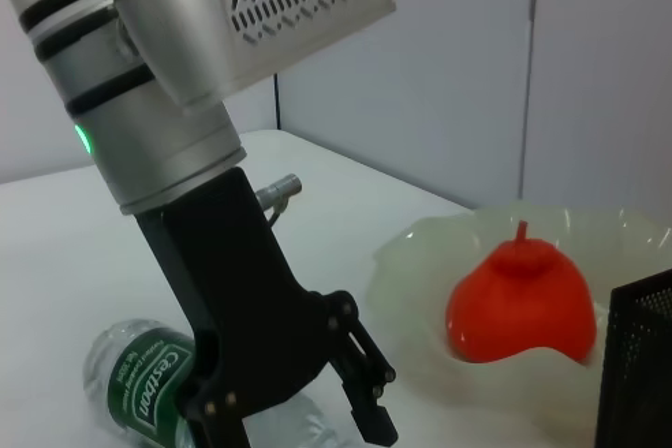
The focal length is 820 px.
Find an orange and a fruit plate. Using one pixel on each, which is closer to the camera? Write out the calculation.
Orange: pixel (519, 301), depth ≈ 47.6 cm
Fruit plate: pixel (421, 264), depth ≈ 54.5 cm
Comparison: 47.6 < 54.5
Closer to the camera: orange
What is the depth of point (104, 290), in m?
0.630
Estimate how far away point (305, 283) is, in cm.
62.3
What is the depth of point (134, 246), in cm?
70.3
